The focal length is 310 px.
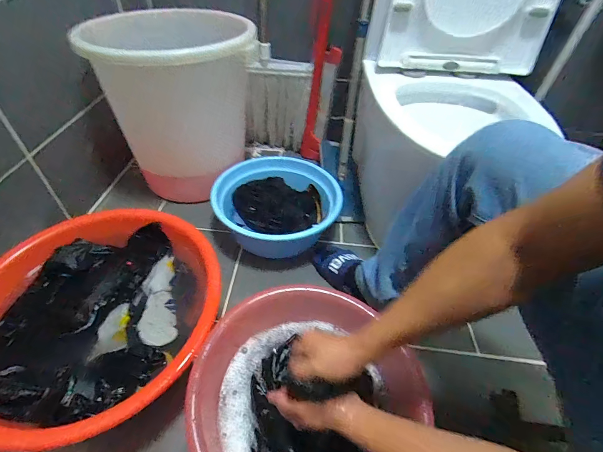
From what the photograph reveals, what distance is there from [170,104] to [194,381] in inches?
34.01

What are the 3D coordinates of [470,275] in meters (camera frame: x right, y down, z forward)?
(0.197, 0.059, 0.382)

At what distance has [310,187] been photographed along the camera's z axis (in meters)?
1.04

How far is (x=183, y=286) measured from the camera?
70.7cm

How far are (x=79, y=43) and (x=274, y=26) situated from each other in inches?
31.71

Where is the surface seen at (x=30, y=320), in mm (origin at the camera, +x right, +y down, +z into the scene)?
(-567, 196, 600)

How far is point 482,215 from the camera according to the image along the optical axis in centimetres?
46.4

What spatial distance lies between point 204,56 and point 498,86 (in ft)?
2.62

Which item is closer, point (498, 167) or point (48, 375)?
point (498, 167)

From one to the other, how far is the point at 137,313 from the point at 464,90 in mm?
1025

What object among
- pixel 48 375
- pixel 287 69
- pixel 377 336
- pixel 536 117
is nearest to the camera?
pixel 377 336

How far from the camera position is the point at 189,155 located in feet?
3.75

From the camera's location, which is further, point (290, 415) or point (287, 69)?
point (287, 69)

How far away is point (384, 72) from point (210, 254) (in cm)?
70.4

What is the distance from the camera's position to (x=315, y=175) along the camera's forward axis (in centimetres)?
104.3

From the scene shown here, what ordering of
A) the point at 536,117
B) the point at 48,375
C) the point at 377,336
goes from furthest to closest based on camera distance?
the point at 536,117 → the point at 48,375 → the point at 377,336

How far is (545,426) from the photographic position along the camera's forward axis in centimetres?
61.9

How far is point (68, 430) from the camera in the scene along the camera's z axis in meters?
0.43

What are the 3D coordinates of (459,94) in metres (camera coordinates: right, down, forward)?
(0.441, -0.372, 0.916)

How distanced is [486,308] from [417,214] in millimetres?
248

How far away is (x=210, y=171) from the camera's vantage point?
48.26 inches

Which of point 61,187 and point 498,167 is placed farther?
point 61,187

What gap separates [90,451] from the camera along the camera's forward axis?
1.773ft
